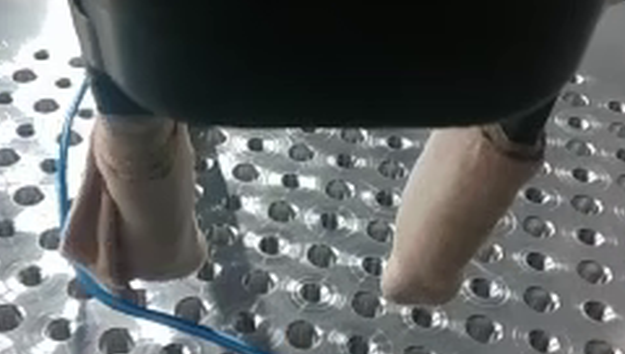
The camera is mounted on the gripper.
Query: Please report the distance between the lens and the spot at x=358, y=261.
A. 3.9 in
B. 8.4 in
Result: B.
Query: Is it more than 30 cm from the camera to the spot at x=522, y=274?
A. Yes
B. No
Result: B.
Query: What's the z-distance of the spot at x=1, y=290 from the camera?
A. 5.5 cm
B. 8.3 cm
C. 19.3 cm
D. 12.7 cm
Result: C.
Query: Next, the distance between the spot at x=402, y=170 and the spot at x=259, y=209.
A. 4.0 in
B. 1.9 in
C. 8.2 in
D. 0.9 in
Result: B.
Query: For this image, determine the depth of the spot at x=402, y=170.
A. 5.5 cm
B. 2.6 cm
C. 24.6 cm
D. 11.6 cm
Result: C.
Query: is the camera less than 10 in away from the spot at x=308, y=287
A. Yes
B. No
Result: A.
